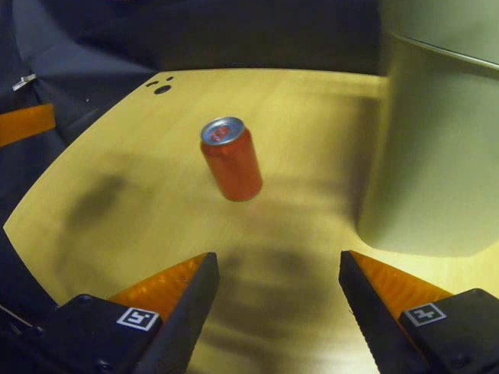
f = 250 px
Query: The orange aluminium pop can near x=225, y=143: how wide? In inches, please.
Result: Around 2.2 in, I'd say.
